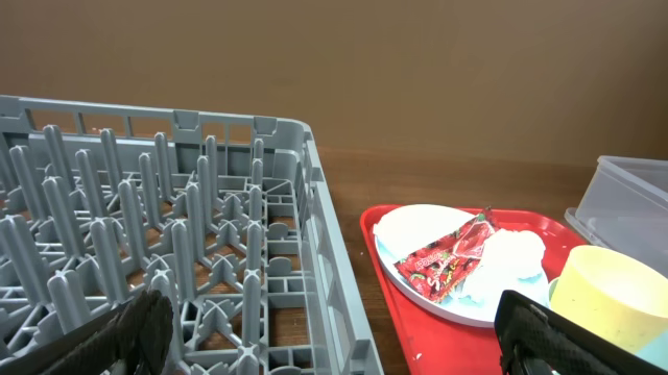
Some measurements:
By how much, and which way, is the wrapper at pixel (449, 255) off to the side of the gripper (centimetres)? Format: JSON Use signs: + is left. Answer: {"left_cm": -11.8}
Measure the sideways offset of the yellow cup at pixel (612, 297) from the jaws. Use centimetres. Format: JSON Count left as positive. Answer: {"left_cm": -20.1}
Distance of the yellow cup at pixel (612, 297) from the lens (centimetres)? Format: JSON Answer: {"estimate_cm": 24.2}
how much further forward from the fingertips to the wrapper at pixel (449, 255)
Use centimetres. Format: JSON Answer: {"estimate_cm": 21.0}
